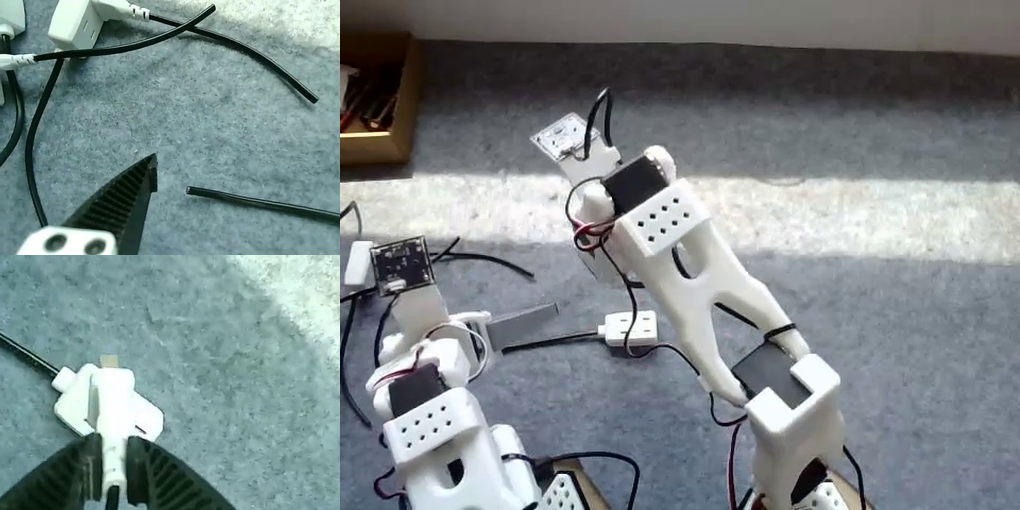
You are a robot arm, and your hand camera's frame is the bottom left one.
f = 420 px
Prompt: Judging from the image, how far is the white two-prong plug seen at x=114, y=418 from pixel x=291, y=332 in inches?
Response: ~4.4 inches

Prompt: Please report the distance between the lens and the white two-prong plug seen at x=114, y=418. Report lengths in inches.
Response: ~5.3 inches

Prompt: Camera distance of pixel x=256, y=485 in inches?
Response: ~9.2 inches

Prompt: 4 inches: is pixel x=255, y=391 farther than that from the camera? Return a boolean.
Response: true

